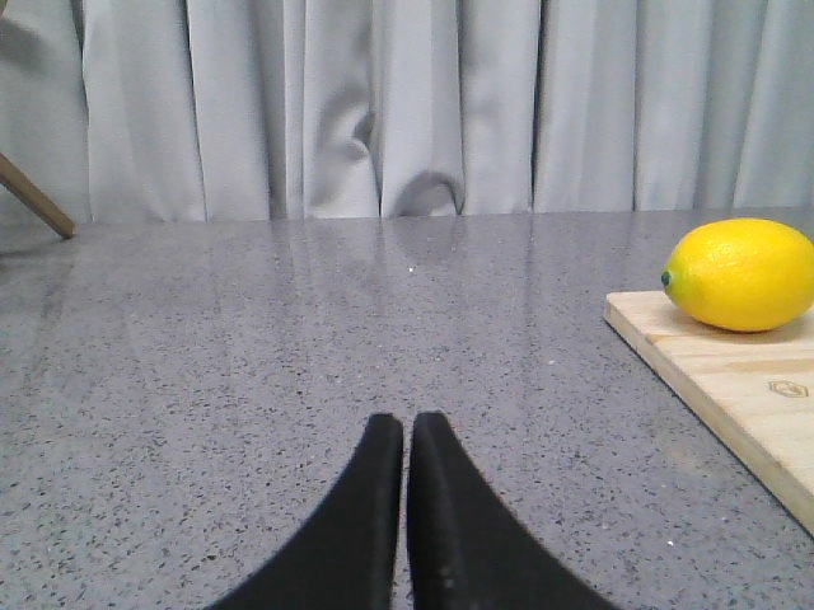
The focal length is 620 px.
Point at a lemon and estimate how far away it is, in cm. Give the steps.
Location: (740, 272)
Edge pixels: (737, 219), (737, 331)
Apparent size = 331 - 219 = 112 px
Real size ≈ 6.3 cm
Depth = focal length * real size / apparent size = 620 * 6.3 / 112 = 34.9 cm
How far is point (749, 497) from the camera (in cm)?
25.2
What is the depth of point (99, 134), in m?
0.68
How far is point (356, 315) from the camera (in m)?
0.44
